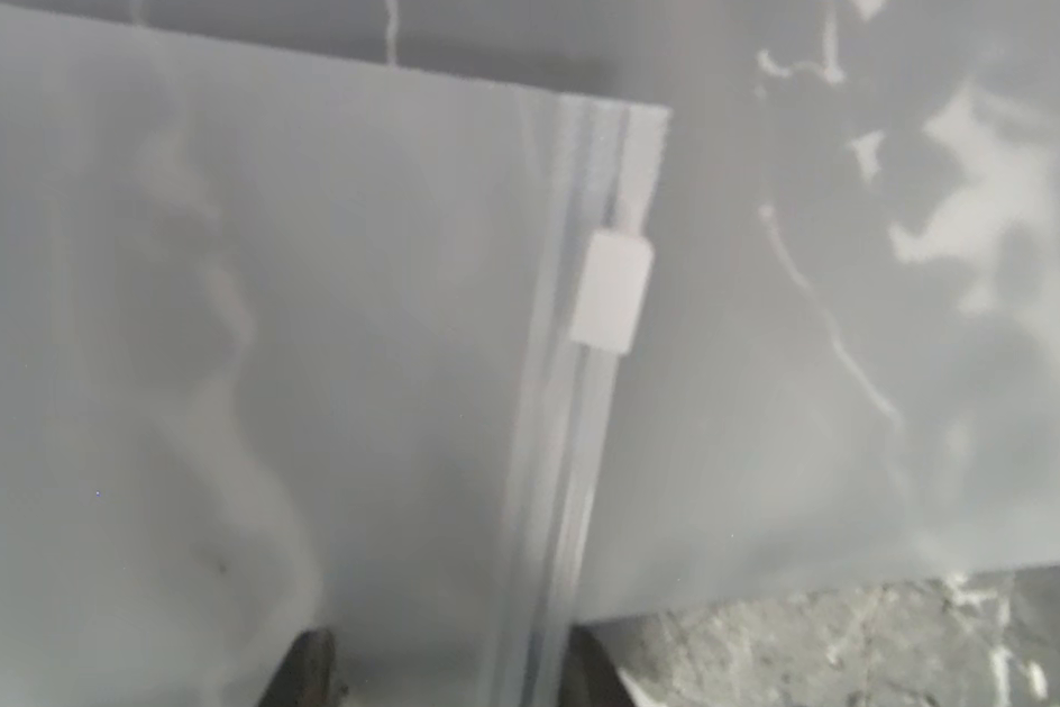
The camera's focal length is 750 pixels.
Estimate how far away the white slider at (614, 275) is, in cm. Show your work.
Physical size: about 1.4 cm
Edge pixels: (597, 350), (624, 231)
Size in pixels = sqrt((624 - 597)^2 + (350 - 231)^2) = 122 px
Distance from the camera = focal length * physical size / size in pixels = 750 * 1.4 / 122 = 8.6 cm
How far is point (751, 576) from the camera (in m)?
0.094
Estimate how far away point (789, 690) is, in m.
0.096
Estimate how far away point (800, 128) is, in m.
0.087
